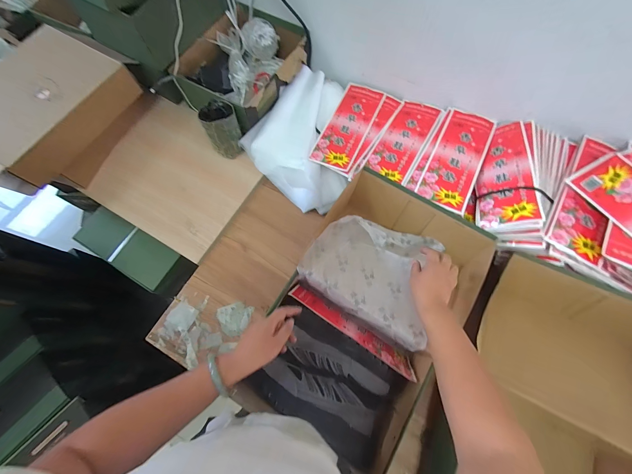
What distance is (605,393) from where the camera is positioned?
0.550m

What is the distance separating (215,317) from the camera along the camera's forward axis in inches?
25.89

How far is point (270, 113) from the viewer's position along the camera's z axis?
0.767 meters

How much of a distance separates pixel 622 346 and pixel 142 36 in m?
1.261

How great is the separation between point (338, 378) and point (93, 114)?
875 millimetres

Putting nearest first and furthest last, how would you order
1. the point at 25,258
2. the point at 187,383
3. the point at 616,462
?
the point at 187,383, the point at 616,462, the point at 25,258

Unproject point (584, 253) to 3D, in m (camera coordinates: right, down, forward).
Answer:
(0.542, 0.034, 0.549)

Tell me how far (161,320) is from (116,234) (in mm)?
339

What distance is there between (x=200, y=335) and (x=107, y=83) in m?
0.677

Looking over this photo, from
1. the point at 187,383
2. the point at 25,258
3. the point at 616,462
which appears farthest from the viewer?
the point at 25,258

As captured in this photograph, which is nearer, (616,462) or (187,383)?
(187,383)

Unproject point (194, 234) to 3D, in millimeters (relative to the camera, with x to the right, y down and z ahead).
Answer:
(-318, -6, 712)

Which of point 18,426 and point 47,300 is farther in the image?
point 47,300

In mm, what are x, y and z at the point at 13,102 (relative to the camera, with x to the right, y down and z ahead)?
(-811, -360, 730)

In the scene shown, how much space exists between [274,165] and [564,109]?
2.330 feet

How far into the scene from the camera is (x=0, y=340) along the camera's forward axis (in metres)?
0.604

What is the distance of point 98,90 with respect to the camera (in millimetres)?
679

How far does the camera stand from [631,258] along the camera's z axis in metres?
0.507

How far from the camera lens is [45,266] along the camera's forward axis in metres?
0.726

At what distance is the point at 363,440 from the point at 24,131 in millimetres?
1184

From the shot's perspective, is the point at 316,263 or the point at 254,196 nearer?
the point at 316,263

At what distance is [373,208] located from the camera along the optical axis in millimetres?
682

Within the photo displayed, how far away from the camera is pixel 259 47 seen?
0.791 m
